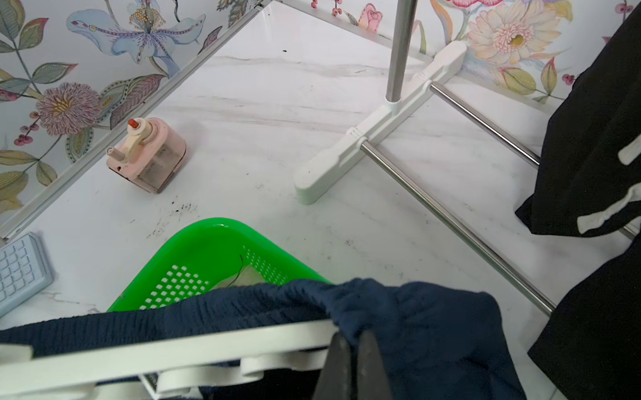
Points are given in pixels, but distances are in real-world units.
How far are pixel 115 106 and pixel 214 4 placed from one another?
274 millimetres

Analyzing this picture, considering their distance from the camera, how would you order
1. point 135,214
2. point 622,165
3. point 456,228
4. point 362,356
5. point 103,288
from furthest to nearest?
point 135,214
point 103,288
point 456,228
point 622,165
point 362,356

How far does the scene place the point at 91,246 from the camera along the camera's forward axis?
0.463m

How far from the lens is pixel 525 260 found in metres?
0.397

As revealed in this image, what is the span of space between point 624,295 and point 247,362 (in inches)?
13.59

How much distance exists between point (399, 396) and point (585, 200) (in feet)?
1.068

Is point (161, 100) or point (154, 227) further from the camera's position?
point (161, 100)

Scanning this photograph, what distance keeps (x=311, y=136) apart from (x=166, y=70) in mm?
353

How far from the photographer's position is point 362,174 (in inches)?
18.49

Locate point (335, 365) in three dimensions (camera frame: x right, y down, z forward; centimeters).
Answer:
(0.4, 3.9, 8.2)

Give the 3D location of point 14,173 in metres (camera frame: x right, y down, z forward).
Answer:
(-0.466, -0.040, 0.526)

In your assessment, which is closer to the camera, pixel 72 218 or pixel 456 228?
pixel 456 228

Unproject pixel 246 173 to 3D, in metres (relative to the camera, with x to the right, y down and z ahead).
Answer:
(-0.111, -0.041, 0.489)

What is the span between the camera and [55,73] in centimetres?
49.9

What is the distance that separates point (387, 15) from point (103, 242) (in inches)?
23.20

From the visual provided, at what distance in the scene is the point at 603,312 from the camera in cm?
28.5

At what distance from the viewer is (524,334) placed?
0.363 metres

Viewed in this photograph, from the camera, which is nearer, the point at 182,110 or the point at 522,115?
the point at 522,115

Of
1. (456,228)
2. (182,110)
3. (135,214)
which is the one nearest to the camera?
(456,228)

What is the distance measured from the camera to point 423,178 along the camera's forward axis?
458mm

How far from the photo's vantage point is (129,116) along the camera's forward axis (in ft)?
2.048

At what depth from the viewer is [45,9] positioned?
45.1 centimetres

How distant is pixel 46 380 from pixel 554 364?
1.364ft
